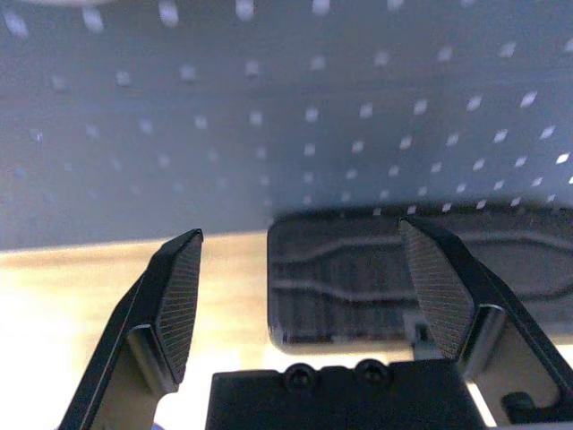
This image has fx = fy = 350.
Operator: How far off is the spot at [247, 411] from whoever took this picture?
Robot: 0.061 meters
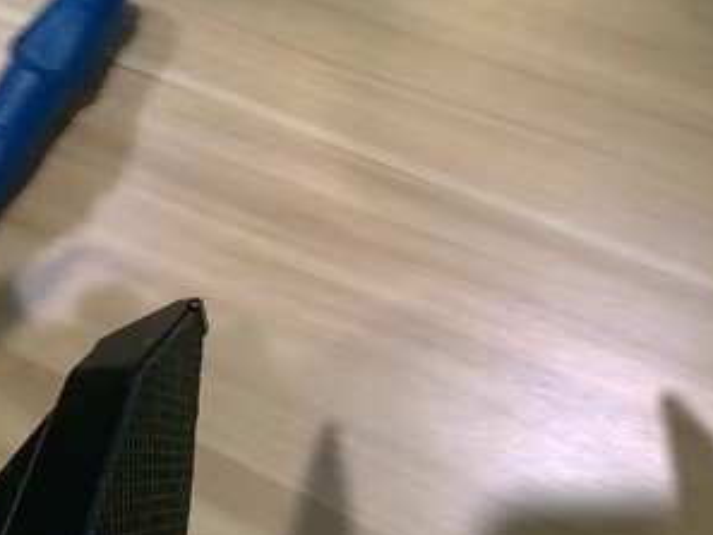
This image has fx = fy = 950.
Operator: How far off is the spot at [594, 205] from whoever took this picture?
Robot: 0.221 meters
